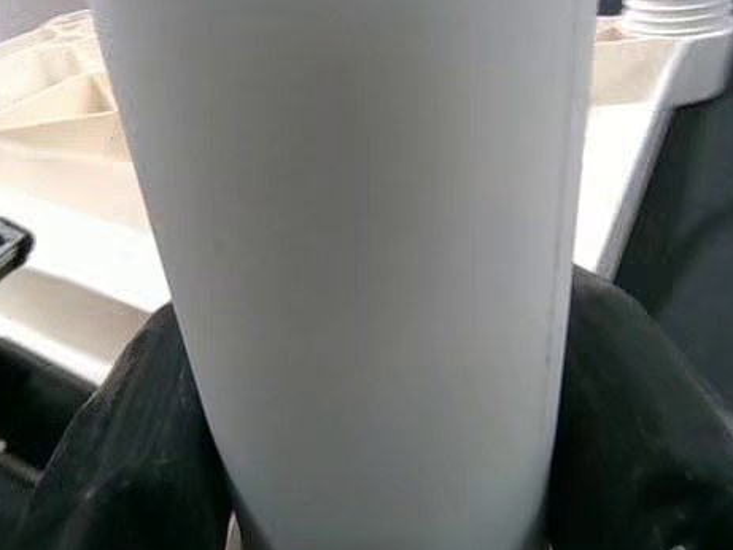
Of point (509, 485) and point (732, 21), the more remote from the camera is point (732, 21).
Looking through the camera, point (689, 422) is about 2.3 inches away.
distance from point (480, 546) to point (465, 86) is roughly 1.7 inches
The distance between the camera and point (280, 305) comes out to 2.1 inches.
In this image, the depth of point (480, 546) is roughly 2.5 inches.
